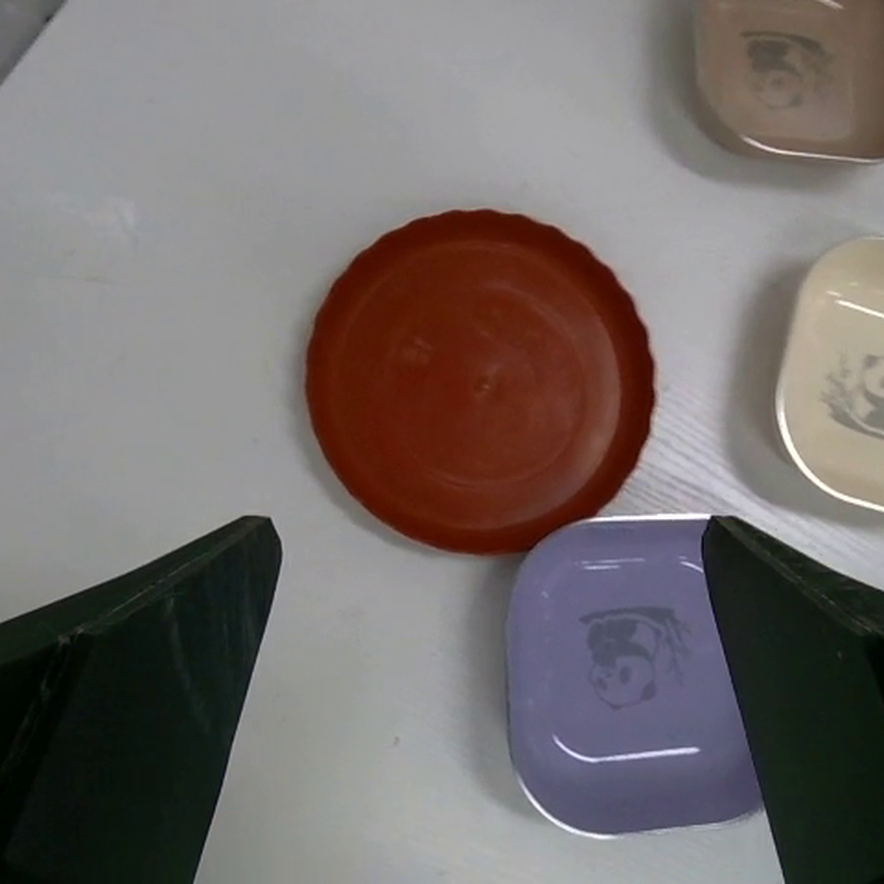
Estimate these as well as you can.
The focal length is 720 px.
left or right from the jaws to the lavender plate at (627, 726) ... right
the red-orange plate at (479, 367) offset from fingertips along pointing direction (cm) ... 18.3
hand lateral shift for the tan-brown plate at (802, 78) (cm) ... right by 17.5
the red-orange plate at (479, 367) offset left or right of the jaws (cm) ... left by 1.2
